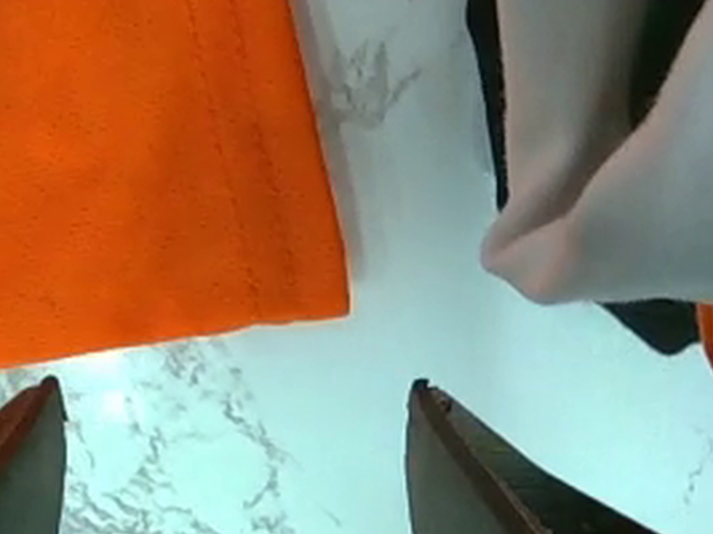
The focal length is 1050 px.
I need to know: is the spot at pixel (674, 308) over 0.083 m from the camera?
Yep.
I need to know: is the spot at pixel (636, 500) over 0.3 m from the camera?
Nope.
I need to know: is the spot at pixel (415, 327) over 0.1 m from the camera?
Yep.
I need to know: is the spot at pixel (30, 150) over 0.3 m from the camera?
Nope.
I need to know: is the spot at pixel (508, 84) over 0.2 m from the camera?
Nope.
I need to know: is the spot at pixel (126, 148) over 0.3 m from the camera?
Nope.
